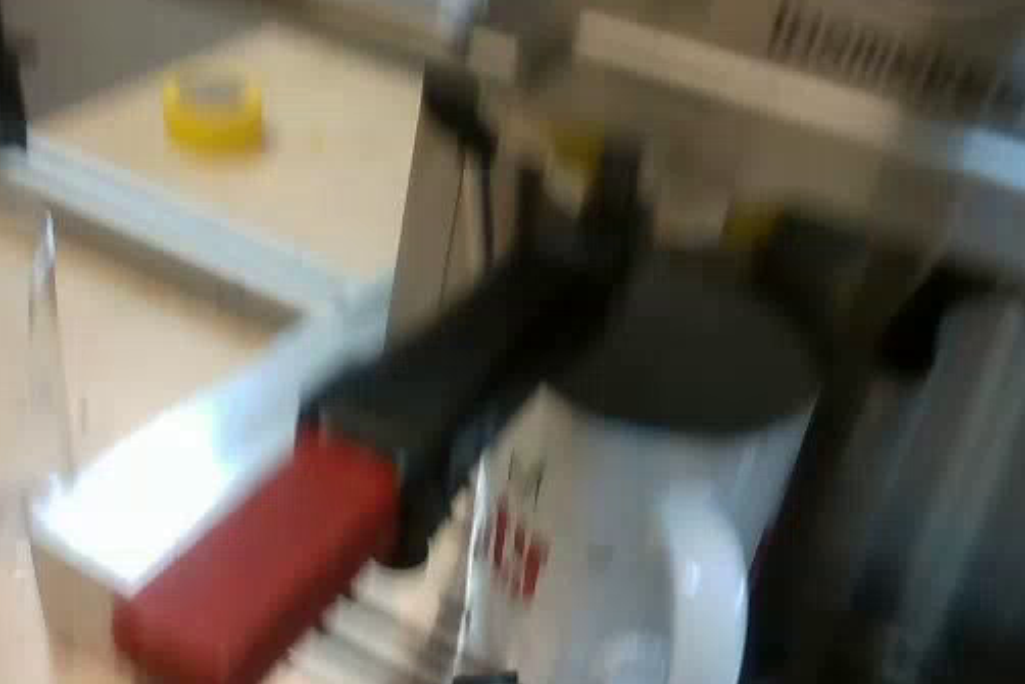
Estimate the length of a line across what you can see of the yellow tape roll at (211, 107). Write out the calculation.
Real size ≈ 5.9 cm
Edge pixels: (164, 112), (262, 112)
Size in pixels = 262 - 164 = 98 px
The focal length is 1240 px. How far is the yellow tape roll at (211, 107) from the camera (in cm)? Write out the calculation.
Depth = focal length * real size / size in pixels = 1240 * 5.9 / 98 = 74.7 cm
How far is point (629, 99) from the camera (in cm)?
22.4
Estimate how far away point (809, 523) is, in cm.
36.0
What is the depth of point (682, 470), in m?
0.28
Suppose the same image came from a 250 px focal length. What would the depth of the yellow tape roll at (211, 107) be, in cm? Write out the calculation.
Depth = focal length * real size / size in pixels = 250 * 5.9 / 98 = 15.1 cm
